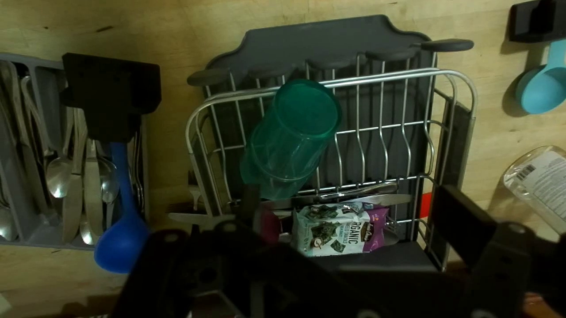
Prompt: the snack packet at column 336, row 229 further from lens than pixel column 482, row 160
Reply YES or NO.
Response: NO

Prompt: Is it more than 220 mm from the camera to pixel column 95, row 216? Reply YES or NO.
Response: YES

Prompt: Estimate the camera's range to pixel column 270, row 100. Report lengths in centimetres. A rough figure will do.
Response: around 41 cm

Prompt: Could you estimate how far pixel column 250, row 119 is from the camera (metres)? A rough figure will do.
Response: around 0.42 m

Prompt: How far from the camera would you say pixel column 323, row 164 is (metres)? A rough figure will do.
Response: around 0.47 m

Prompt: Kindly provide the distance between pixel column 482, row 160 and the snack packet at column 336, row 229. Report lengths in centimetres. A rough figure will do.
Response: around 29 cm

